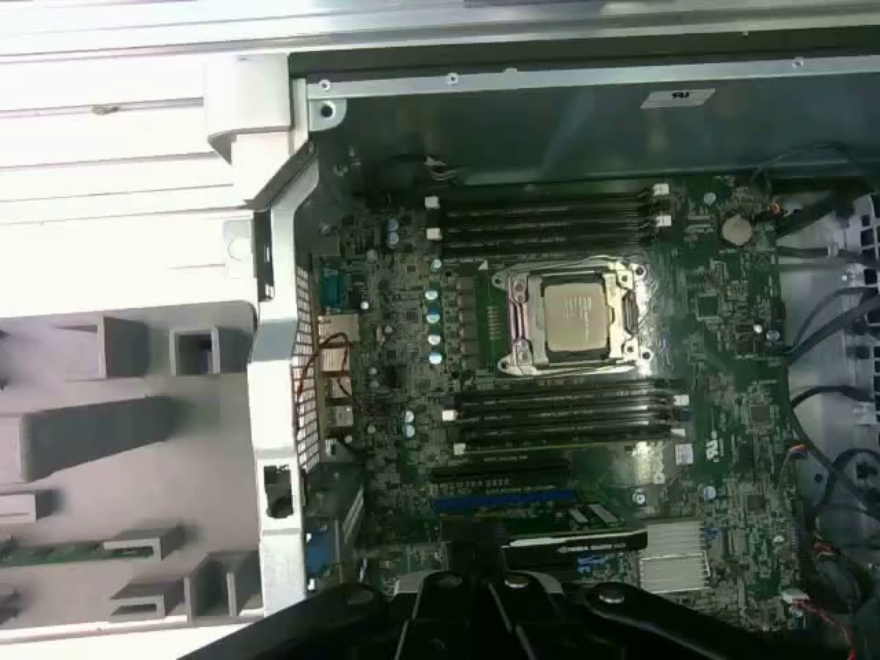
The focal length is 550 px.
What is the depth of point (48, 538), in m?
0.36
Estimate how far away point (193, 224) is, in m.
0.37
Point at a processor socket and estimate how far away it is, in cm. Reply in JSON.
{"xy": [572, 316], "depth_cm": 35.2}
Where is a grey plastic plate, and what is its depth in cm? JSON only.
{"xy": [124, 440], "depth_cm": 31.7}
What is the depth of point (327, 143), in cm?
22.5
